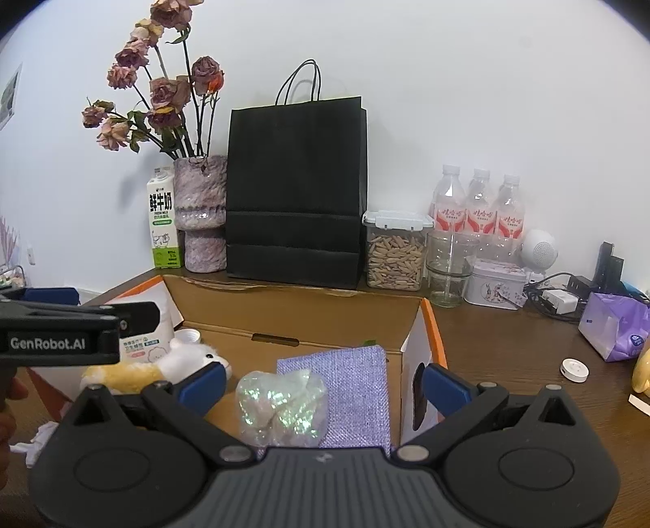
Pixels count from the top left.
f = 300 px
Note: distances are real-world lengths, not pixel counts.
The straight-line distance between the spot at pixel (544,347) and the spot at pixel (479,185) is 32.1 centimeters.
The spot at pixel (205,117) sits 54.9 centimeters from the camera.
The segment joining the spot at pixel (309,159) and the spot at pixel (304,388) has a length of 39.6 centimeters.
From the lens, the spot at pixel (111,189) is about 71.4 centimeters away.
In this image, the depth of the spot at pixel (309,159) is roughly 46.9 centimeters.
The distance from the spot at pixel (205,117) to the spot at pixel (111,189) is 42.9 centimeters.
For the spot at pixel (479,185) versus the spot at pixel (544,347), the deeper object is the spot at pixel (479,185).
